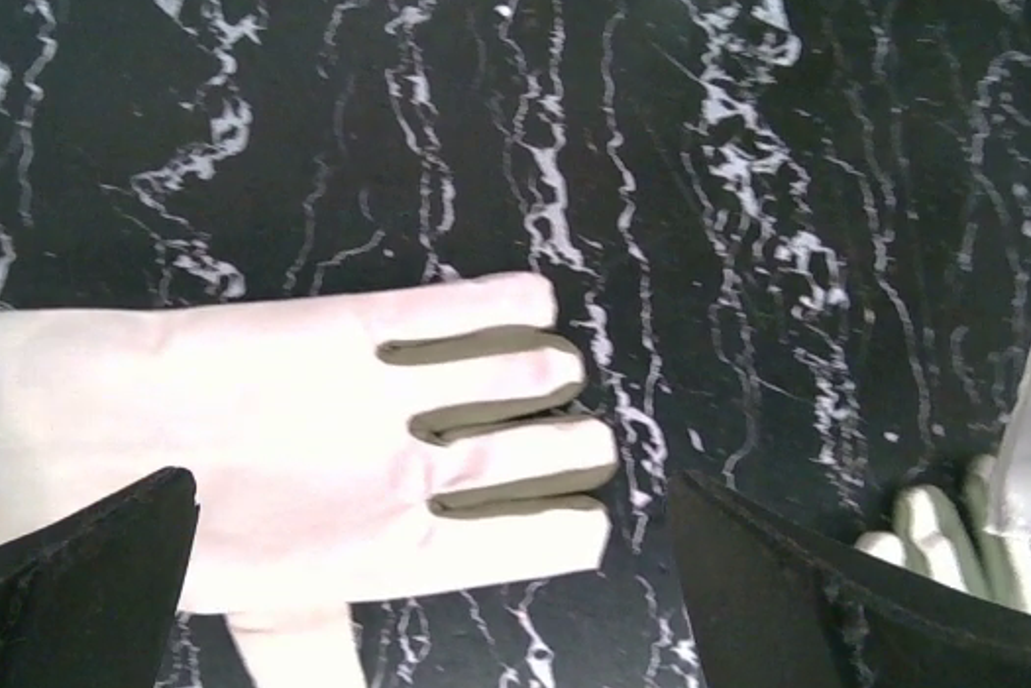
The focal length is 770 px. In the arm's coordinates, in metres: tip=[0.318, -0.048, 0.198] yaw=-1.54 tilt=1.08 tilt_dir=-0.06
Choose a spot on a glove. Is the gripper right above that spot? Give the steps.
Glove: at (372, 460)
Where the gripper would land: (362, 518)
Error right in the image ≈ 0.004 m
Error up in the image ≈ 0.024 m
Image right, in the arm's axes = (cos(yaw), sin(yaw)) = (cos(-1.54), sin(-1.54)) = (0.031, -1.000)
Image up, in the arm's axes = (-sin(yaw), cos(yaw)) = (1.000, 0.031)
Move = error right × image right + error up × image up = 0.004 × (0.031, -1.000) + 0.024 × (1.000, 0.031) = (0.024, -0.003) m
New position = tip + move = (0.318, -0.048) + (0.024, -0.003) = (0.342, -0.051) m
Length of the move = √(0.024² + (-0.003)²) = 0.024 m
Lined up (within 0.02 m)? 0.024 ≥ 0.02, so no
